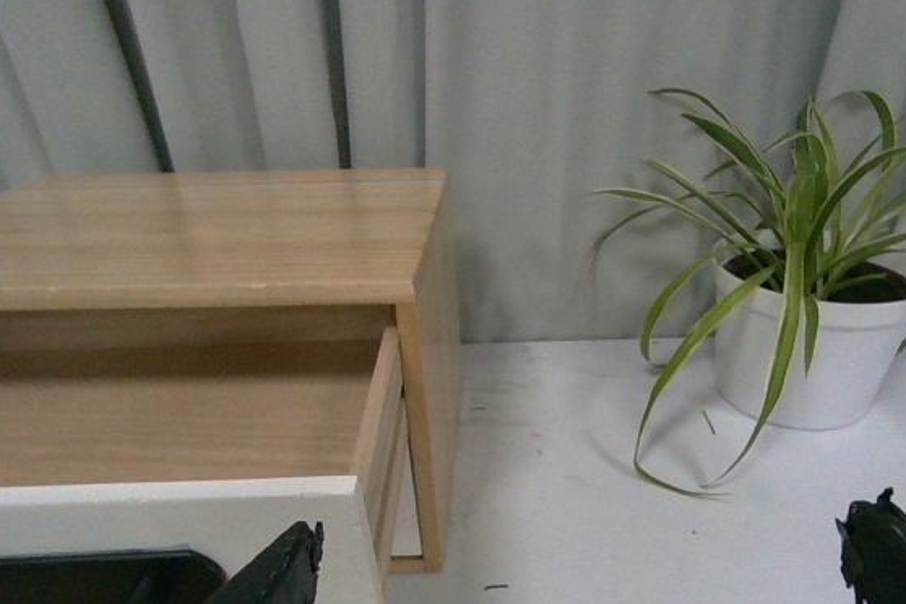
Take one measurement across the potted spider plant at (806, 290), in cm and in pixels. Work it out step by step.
True size ≈ 29.0 cm
Edges: (806, 103), (806, 427)
Size in the image = 427 - 103 = 324 px
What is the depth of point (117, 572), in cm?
21.8
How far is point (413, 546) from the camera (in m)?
0.422
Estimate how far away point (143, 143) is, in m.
0.555
